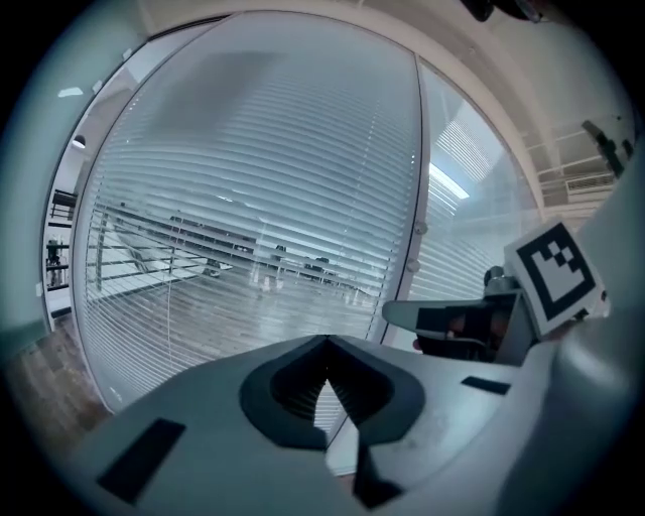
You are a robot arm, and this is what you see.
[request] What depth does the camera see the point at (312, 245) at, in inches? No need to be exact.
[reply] 12 inches
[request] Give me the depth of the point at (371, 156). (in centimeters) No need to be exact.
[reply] 33 centimeters
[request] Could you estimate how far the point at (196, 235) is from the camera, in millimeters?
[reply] 261 millimeters
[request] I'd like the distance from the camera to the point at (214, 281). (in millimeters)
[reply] 273 millimeters
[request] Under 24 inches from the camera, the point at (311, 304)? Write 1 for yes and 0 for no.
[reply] 1
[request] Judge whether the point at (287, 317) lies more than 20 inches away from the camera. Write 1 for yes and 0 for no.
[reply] 0
